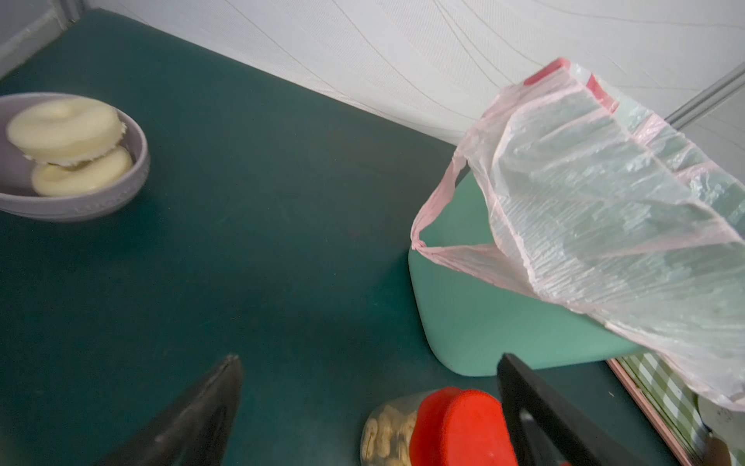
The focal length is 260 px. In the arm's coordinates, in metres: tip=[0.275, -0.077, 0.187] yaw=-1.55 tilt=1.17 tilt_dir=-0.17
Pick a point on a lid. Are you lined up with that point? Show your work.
Lid: pixel (461, 435)
Going straight down, the gripper lands at: (284, 413)
Gap right in the image ≈ 0.080 m
Gap up in the image ≈ -0.017 m
Image right, in the arm's axes = (cos(yaw), sin(yaw)) = (cos(-1.55), sin(-1.55)) = (0.021, -1.000)
Image up, in the arm's axes = (-sin(yaw), cos(yaw)) = (1.000, 0.021)
Move = gap right · image right + gap up · image up = 0.080 · (0.021, -1.000) + (-0.017) · (1.000, 0.021) = (-0.015, -0.080) m
Goal = tip + move = (0.275, -0.077) + (-0.015, -0.080) = (0.260, -0.157) m
Length of the move = √((-0.015)² + (-0.080)²) = 0.081 m
Lined up (within 0.02 m)? 0.081 ≥ 0.02, so no
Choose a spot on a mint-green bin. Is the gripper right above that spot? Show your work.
Mint-green bin: pixel (479, 321)
Going straight down, the gripper lands at: (284, 413)
Gap right in the image ≈ 0.150 m
Gap up in the image ≈ 0.064 m
Image right, in the arm's axes = (cos(yaw), sin(yaw)) = (cos(-1.55), sin(-1.55)) = (0.021, -1.000)
Image up, in the arm's axes = (-sin(yaw), cos(yaw)) = (1.000, 0.021)
Move = gap right · image right + gap up · image up = 0.150 · (0.021, -1.000) + 0.064 · (1.000, 0.021) = (0.067, -0.149) m
Goal = tip + move = (0.275, -0.077) + (0.067, -0.149) = (0.342, -0.226) m
Length of the move = √(0.067² + (-0.149)²) = 0.163 m
Lined up (within 0.02 m)? 0.163 ≥ 0.02, so no
